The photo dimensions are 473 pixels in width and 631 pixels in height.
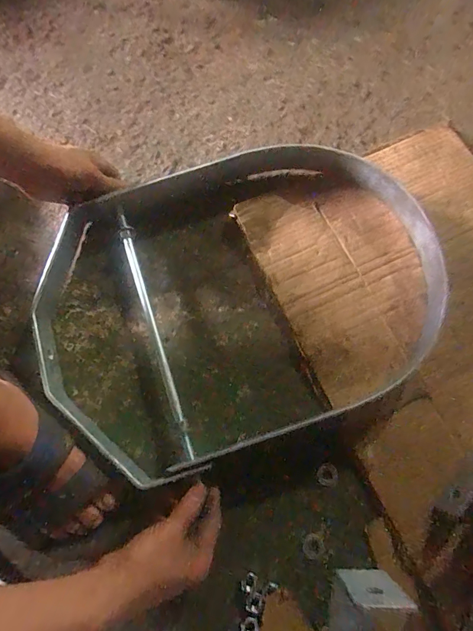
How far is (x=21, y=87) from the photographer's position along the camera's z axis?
60.5 cm

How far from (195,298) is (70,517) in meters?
0.30

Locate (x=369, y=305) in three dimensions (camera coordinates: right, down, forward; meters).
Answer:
(0.181, -0.014, 0.493)

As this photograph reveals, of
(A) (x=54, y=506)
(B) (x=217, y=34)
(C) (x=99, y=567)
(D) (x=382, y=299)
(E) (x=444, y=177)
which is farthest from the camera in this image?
(B) (x=217, y=34)

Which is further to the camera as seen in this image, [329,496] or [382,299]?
[382,299]

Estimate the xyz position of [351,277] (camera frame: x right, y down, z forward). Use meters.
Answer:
(0.159, -0.052, 0.502)

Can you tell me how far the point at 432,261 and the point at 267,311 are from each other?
231 mm

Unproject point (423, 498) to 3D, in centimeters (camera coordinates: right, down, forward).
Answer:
(22.1, 21.6, 43.0)

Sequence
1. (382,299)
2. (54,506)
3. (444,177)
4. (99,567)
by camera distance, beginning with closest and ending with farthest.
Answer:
1. (99,567)
2. (54,506)
3. (382,299)
4. (444,177)

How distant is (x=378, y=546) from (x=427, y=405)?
0.570ft

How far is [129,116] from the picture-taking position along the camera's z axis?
592 millimetres

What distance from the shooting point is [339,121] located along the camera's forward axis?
1.930 feet

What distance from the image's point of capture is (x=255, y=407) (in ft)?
1.53

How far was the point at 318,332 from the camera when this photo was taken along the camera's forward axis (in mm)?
483

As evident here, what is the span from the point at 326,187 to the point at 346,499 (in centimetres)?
41.7

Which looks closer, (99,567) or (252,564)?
(99,567)

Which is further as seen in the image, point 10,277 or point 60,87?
point 60,87

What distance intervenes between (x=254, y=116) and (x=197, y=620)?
2.253 feet

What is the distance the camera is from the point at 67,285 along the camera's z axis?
510mm

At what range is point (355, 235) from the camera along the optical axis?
52.1cm

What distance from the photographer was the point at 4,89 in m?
0.60

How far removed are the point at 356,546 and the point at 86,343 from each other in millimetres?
415

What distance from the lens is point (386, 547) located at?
1.343 feet
